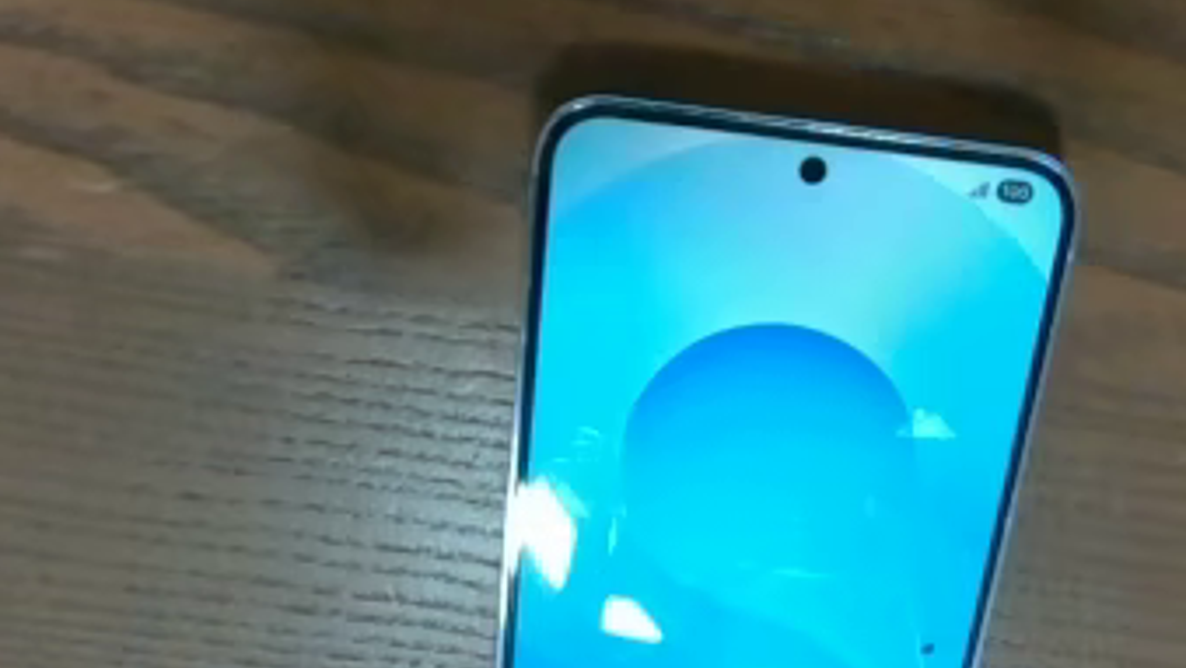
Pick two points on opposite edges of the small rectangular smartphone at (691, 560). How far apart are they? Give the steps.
Physical span ≈ 6.9 cm
Edge pixels: (510, 539), (989, 596)
Span in the image = √((989 - 510)² + (596 - 539)²) = 482 px
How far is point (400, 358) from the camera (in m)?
0.159
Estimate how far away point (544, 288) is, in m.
0.148
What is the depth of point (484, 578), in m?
0.171
